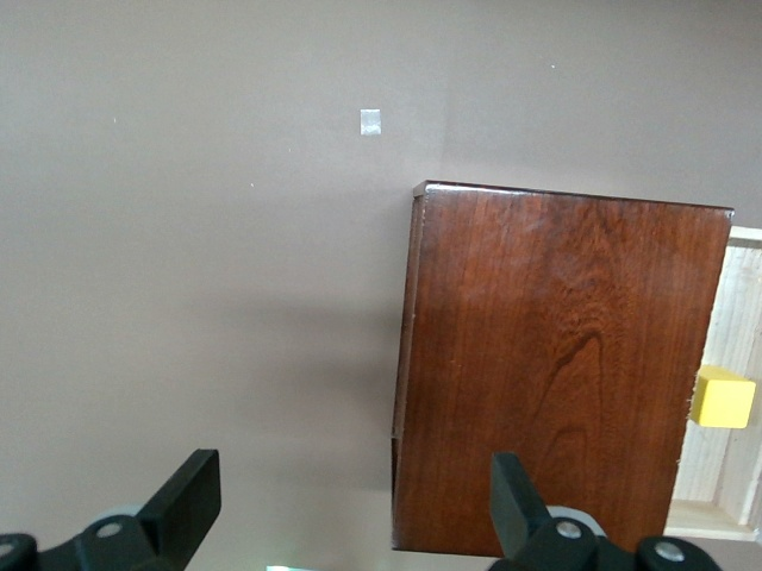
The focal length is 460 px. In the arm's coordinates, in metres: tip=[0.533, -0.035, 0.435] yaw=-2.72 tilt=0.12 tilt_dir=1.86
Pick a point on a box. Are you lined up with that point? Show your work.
Box: at (561, 370)
Spot straight below the gripper: (381, 268)
Error right in the picture ≈ 0.160 m
Error up in the picture ≈ -0.059 m
Picture right, in the arm's axes = (cos(yaw), sin(yaw)) = (cos(-2.72), sin(-2.72)) = (-0.912, -0.409)
Picture up, in the arm's axes = (-sin(yaw), cos(yaw)) = (0.409, -0.912)
Move = error right × picture right + error up × picture up = 0.160 × (-0.912, -0.409) + (-0.059) × (0.409, -0.912) = (-0.170, -0.012) m
New position = tip + move = (0.533, -0.035) + (-0.170, -0.012) = (0.363, -0.047) m
Distance to move = √((-0.170)² + (-0.012)²) = 0.170 m
Lined up (within 0.02 m)? 0.170 ≥ 0.02, so no
